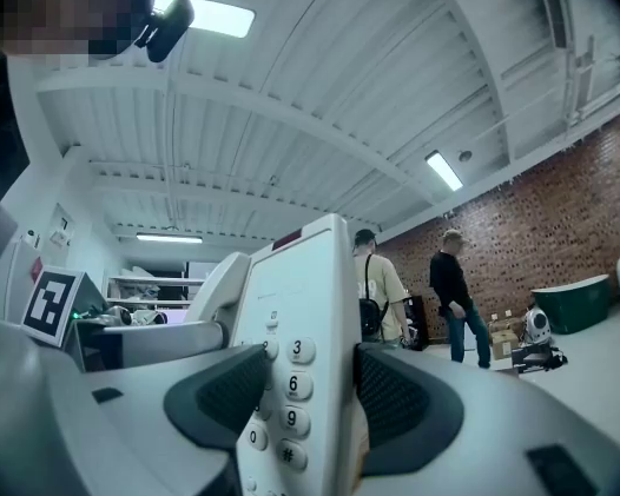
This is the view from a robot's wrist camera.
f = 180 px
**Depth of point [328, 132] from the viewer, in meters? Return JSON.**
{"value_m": 1.547}

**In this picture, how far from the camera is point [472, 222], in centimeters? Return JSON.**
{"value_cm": 237.4}

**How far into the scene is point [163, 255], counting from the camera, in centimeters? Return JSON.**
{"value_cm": 300.6}

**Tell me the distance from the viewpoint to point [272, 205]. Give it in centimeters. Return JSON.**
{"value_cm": 266.5}

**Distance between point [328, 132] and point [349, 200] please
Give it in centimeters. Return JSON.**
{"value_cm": 148.7}

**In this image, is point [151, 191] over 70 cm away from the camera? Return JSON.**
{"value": true}

